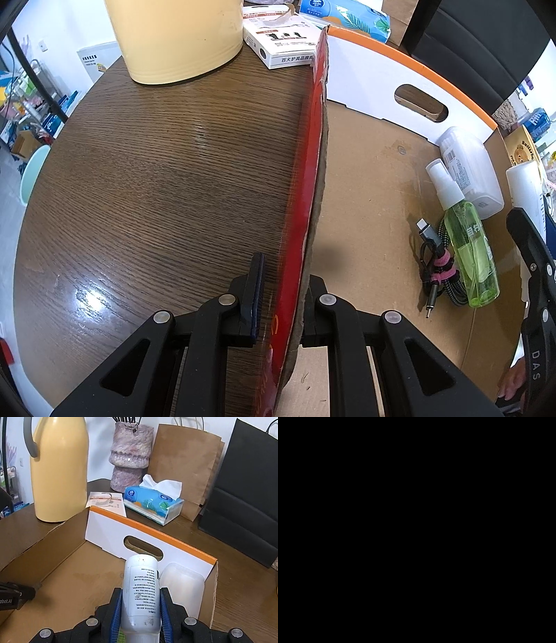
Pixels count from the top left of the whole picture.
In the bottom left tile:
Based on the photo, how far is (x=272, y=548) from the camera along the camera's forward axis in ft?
1.011

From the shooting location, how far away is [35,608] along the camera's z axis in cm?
16.1

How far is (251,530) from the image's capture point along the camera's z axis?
330 millimetres

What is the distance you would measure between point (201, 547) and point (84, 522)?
25.9 cm

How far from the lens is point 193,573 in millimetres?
212

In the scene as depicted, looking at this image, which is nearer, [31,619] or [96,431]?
[31,619]

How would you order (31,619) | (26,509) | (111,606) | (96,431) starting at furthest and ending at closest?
(96,431) → (26,509) → (31,619) → (111,606)

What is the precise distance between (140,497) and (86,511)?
17.4 centimetres

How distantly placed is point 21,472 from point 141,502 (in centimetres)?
141.6

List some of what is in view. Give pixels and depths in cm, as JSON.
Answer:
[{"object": "tissue pack", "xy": [153, 502], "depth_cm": 37.6}, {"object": "yellow thermos", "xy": [58, 464], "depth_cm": 26.1}, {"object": "white pump bottle", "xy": [141, 594], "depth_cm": 10.0}, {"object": "open cardboard box", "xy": [81, 571], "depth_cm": 22.9}, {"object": "vase", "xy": [130, 453], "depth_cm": 43.6}]

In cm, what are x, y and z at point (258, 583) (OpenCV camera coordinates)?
(28.0, 11.4, 27.4)

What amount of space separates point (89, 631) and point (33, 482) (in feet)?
1.101

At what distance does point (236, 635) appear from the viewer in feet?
0.175

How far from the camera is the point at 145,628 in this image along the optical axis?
8.4 centimetres

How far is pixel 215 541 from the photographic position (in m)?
0.376

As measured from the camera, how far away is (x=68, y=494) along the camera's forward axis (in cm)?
31.0

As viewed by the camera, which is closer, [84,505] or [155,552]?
[155,552]

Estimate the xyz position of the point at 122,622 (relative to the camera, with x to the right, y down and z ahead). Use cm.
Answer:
(-1.1, 5.9, 8.9)
